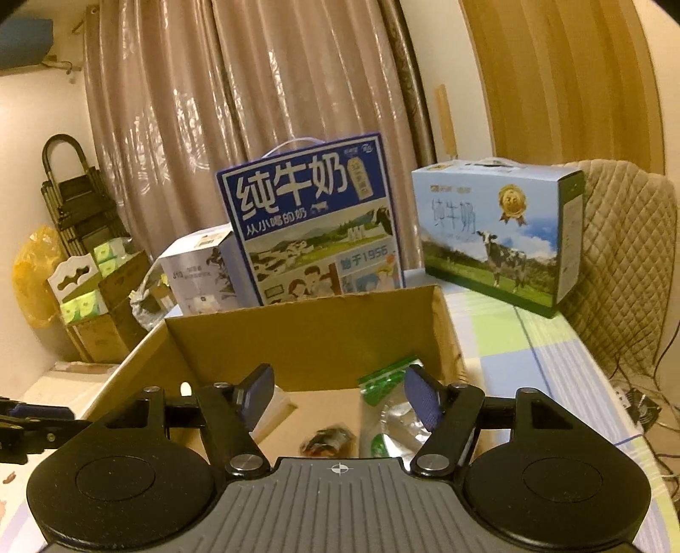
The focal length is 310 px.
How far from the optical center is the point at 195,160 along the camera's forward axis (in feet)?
4.600

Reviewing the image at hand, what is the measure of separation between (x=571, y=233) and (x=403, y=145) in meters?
0.998

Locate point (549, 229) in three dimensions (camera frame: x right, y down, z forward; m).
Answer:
(0.271, -0.084, 0.340)

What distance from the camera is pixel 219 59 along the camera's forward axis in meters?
1.134

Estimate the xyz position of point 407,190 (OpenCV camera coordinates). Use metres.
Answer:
(0.289, -0.443, 1.285)

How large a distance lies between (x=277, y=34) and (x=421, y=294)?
1448 mm

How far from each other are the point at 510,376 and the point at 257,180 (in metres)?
0.383

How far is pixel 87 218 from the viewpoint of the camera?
1.411 meters

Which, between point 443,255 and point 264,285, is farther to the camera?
point 443,255

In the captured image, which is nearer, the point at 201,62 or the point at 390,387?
the point at 390,387

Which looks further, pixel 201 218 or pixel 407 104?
pixel 201 218

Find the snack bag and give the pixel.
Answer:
(389, 404)

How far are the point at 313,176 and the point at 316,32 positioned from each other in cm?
121.8

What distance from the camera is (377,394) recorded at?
326 millimetres

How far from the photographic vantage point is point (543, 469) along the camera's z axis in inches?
1.87

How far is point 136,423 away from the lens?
2.75 inches

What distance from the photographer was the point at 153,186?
1499 millimetres

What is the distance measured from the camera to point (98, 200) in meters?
1.509
